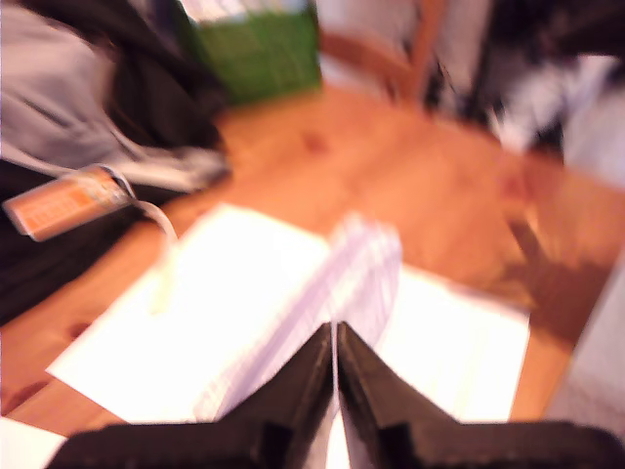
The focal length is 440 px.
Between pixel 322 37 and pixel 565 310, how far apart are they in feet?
2.01

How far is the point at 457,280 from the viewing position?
38.5 cm

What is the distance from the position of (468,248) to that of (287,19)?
0.36 m

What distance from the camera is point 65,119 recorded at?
1.442ft

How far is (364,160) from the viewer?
1.705 feet

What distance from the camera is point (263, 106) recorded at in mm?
605

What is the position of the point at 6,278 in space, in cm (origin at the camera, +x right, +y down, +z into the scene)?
(-25.5, 3.2, 36.1)

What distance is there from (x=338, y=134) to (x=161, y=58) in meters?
0.22

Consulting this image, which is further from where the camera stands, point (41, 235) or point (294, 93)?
point (294, 93)

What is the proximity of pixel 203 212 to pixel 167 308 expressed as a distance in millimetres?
122

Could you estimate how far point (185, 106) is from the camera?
0.48 metres

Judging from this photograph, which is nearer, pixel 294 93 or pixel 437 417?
pixel 437 417

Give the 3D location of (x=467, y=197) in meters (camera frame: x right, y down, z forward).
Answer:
(0.157, -0.045, 0.470)

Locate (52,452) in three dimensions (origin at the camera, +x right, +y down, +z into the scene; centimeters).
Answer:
(-16.9, 13.5, 28.0)

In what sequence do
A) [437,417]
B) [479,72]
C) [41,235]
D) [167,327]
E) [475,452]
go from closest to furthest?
[475,452] → [437,417] → [167,327] → [41,235] → [479,72]

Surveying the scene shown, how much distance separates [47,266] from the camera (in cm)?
37.4

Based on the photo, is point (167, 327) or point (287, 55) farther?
point (287, 55)

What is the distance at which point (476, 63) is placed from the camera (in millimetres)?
1143

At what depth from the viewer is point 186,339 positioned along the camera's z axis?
340 mm

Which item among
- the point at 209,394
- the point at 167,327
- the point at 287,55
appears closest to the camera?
the point at 209,394

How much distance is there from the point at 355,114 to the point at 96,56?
316 millimetres

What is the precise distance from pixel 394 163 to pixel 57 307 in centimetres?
36.8

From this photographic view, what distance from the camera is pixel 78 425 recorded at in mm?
292
